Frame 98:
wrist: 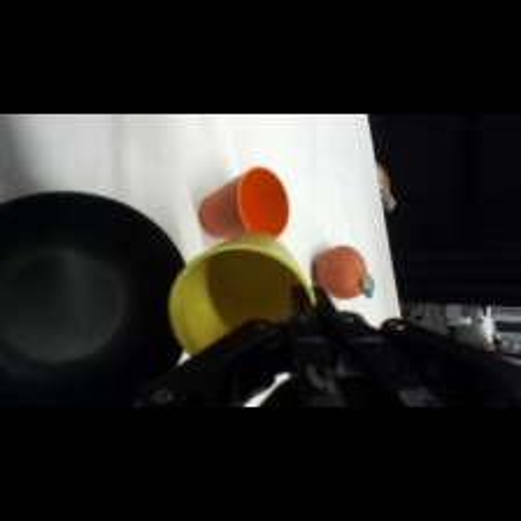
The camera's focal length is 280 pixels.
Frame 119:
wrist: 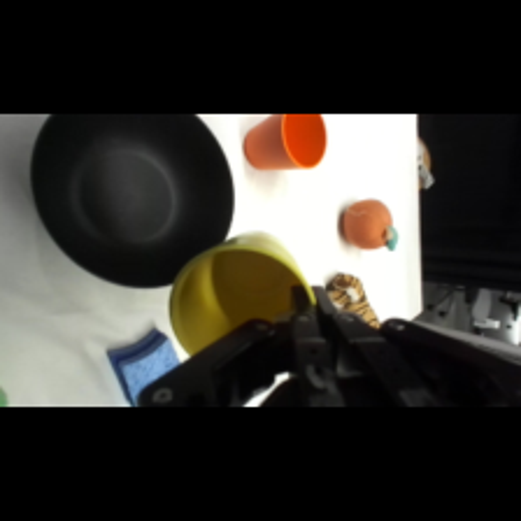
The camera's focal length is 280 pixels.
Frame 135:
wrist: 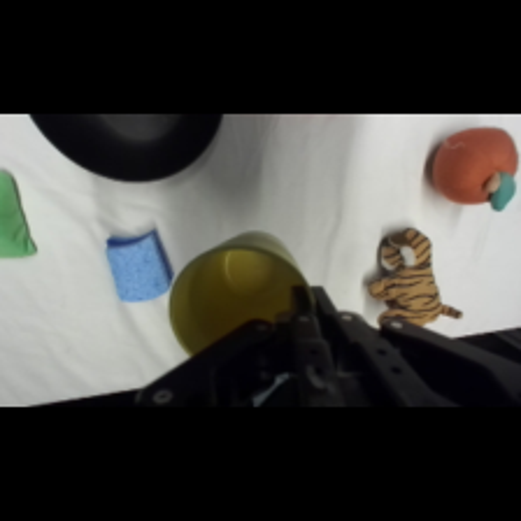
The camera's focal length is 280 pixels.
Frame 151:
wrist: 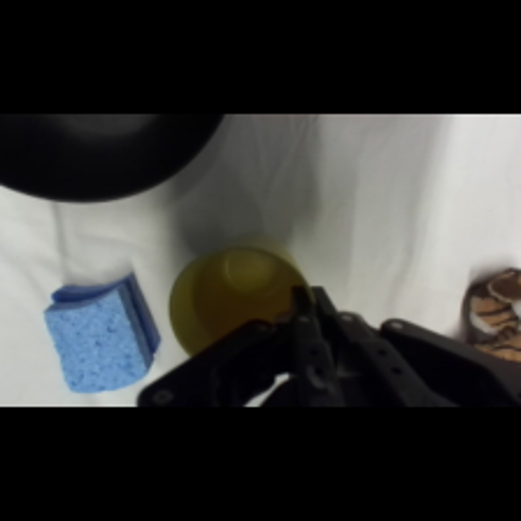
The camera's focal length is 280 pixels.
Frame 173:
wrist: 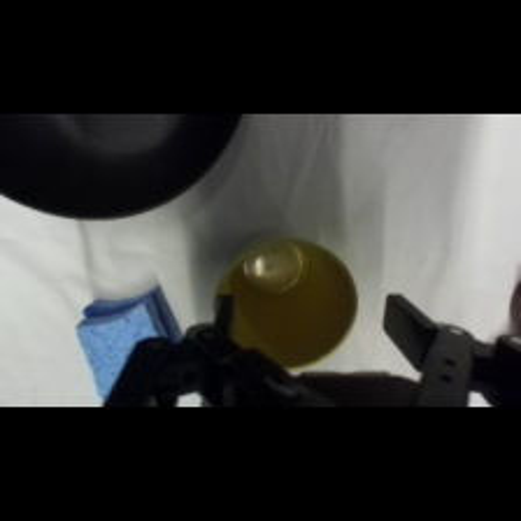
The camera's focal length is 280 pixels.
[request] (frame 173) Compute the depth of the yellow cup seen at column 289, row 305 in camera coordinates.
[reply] 8.2 in
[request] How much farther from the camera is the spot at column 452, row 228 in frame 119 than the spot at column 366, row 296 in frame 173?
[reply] 34.3 in
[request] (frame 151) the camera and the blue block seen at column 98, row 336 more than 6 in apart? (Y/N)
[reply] Y
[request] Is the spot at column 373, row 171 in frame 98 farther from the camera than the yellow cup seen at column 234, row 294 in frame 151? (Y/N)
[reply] Y
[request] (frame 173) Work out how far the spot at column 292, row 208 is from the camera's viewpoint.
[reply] 8.6 in
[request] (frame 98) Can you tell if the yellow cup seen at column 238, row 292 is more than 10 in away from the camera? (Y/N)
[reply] N
